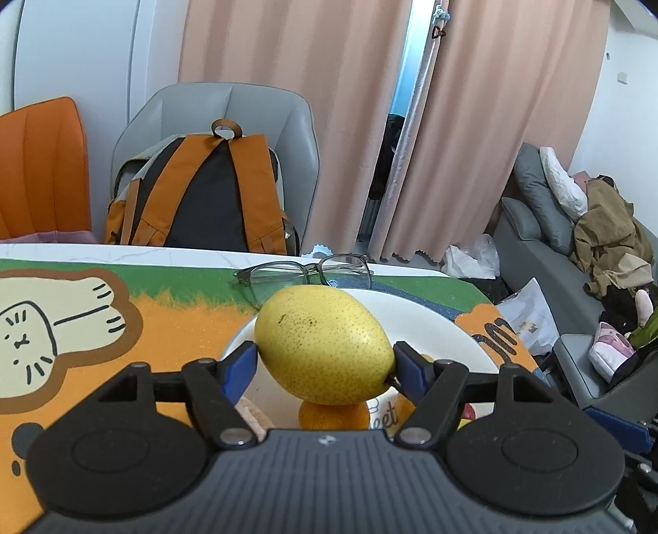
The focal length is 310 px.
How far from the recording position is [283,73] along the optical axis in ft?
3.48

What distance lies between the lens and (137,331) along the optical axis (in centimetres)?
21.5

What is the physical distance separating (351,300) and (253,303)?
0.508ft

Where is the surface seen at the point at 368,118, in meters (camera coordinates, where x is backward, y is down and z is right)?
(-1.240, -0.699, 0.189)

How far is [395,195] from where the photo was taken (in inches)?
58.14

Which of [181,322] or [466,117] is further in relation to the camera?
[466,117]

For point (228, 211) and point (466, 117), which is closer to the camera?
point (228, 211)

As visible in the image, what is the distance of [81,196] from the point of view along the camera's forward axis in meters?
0.61

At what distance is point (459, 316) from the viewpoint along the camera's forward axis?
0.31m

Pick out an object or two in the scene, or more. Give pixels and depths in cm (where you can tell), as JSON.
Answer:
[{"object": "orange chair", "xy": [39, 169]}, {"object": "colourful mat", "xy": [173, 312], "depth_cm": 24.1}, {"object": "grey chair", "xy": [263, 119], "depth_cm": 58.4}, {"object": "backpack", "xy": [206, 197], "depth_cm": 49.9}, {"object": "white plate", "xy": [428, 325], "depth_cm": 24.0}, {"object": "yellow pear", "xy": [324, 344], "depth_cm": 12.3}]

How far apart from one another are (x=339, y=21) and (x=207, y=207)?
1064 millimetres

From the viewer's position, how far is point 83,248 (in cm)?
27.7

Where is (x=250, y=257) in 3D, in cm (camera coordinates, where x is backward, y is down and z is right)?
(-32.4, -1.7, -8.2)

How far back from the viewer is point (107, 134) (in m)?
0.65

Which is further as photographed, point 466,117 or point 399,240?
point 399,240

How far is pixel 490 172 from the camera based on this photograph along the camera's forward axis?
1.52 metres

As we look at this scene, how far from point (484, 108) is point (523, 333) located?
44.31 inches

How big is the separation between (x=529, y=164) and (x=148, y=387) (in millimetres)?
2103
